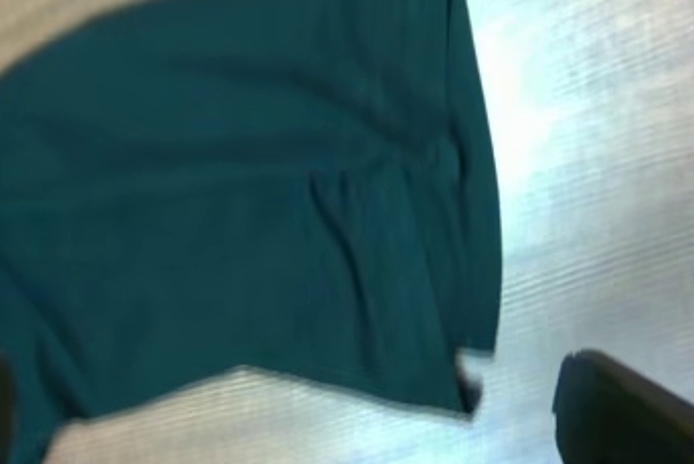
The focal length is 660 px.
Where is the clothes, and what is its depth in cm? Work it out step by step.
Location: (189, 177)
Endpoints: (91, 19), (166, 394)
Span in pixels = sqrt((166 - 91)^2 + (394 - 19)^2) = 382 px
Physical span: about 27.5 cm
Distance from the camera = focal length * physical span / span in pixels = 660 * 27.5 / 382 = 47.5 cm
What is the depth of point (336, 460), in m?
0.42
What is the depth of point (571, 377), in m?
0.09
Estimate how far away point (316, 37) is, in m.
0.43
